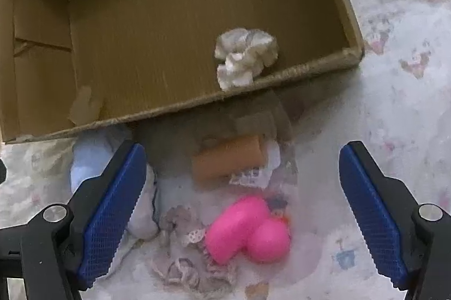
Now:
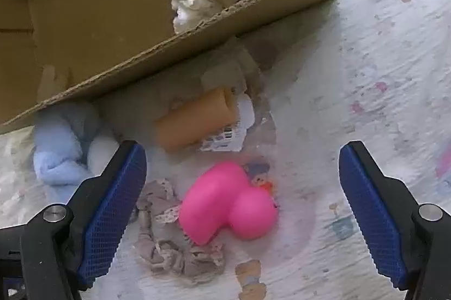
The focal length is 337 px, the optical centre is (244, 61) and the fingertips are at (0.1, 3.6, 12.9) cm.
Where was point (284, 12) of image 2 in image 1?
[316, 74]
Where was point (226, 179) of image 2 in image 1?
[252, 210]
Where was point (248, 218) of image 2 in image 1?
[265, 244]
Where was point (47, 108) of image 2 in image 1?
[95, 129]
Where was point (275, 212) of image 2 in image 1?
[288, 242]
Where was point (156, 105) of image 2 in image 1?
[192, 140]
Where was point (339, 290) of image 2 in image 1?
out of view
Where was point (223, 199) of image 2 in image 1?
[248, 226]
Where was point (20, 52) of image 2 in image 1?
[60, 69]
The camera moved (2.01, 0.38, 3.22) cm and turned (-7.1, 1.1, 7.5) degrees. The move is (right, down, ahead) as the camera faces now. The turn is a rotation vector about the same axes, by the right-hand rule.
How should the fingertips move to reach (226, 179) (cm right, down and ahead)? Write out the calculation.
In image 1: (252, 210)
Lens distortion: too large to triangulate
Depth by eye ≈ 15.6 cm
Right of the camera ≈ -0.9 cm
Down from the camera ≈ 5.8 cm
From the fingertips = (right, down, depth) − fingertips = (-0.9, 5.8, 15.6) − (0.1, 3.6, 12.9) = (-1.0, 2.2, 2.7) cm
Between the fingers? no
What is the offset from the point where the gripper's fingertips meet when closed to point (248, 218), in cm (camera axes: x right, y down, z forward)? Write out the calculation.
In image 1: (265, 244)
Lens distortion: too large to triangulate
Depth by eye ≈ 15.2 cm
Right of the camera ≈ 0.2 cm
Down from the camera ≈ 7.7 cm
From the fingertips = (right, down, depth) − fingertips = (0.2, 7.7, 15.2) − (0.1, 3.6, 12.9) = (0.1, 4.1, 2.3) cm
Between the fingers? no
